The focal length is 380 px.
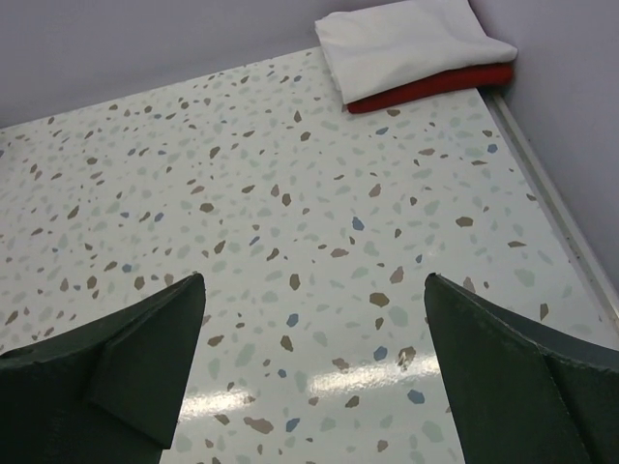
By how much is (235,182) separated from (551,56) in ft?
1.388

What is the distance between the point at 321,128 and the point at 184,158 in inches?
8.40

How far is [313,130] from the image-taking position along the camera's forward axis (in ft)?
1.819

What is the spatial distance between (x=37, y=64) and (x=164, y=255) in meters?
0.467

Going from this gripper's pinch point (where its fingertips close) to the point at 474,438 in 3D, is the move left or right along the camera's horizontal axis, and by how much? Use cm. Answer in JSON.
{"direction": "right", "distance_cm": 4.4}

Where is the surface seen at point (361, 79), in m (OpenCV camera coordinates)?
(0.060, -0.217, 0.520)

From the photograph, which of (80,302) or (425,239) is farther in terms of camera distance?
(80,302)

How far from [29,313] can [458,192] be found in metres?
0.564

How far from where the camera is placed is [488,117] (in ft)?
1.660

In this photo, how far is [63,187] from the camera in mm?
596

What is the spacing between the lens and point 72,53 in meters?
0.648

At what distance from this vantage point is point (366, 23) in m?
0.577

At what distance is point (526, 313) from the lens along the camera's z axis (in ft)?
1.226

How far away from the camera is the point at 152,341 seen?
0.334ft

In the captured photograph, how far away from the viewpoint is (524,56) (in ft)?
1.636

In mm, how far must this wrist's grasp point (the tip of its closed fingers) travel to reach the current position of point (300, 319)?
275

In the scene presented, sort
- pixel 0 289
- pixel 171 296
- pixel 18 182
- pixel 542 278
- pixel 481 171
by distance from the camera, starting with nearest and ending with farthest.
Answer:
pixel 171 296 < pixel 542 278 < pixel 481 171 < pixel 0 289 < pixel 18 182

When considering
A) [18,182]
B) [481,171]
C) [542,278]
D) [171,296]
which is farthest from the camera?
[18,182]

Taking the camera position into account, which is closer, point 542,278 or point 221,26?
point 542,278

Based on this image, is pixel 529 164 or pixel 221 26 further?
pixel 221 26

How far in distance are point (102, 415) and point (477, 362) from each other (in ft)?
0.296

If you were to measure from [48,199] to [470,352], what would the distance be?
67.5cm

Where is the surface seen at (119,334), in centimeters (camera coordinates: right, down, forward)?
(-4.5, 2.2, 8.6)

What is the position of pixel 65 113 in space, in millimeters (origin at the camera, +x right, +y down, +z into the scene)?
(-468, -231, 699)

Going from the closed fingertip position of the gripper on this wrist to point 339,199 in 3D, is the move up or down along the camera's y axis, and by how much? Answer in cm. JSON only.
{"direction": "up", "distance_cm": 6.7}

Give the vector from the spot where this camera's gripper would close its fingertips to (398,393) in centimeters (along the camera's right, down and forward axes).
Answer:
(7.9, 13.0, 21.0)

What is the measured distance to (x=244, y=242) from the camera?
1.572ft
